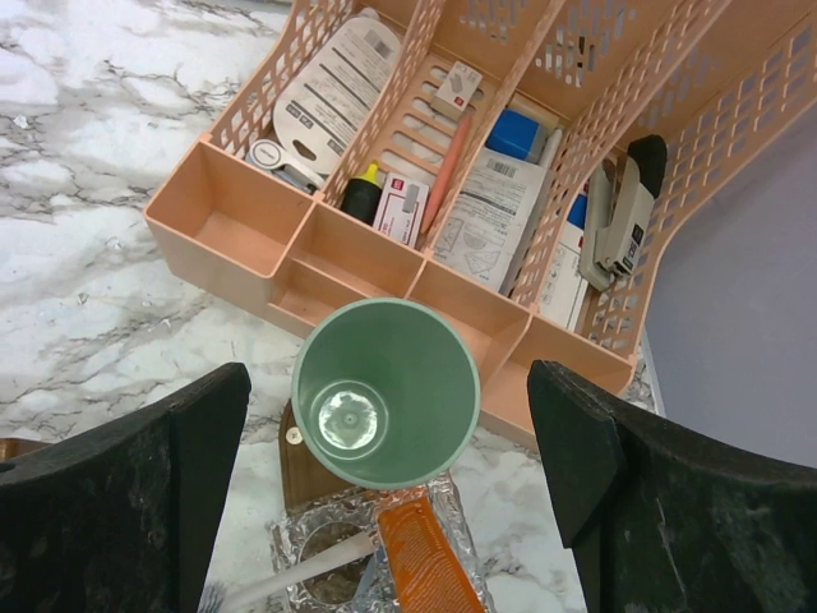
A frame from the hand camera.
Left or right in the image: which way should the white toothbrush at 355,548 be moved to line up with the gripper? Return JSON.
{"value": "right"}

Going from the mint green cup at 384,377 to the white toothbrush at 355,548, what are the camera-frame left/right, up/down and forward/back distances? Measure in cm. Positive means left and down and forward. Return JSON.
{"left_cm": 1.1, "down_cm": 7.6, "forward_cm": -7.5}

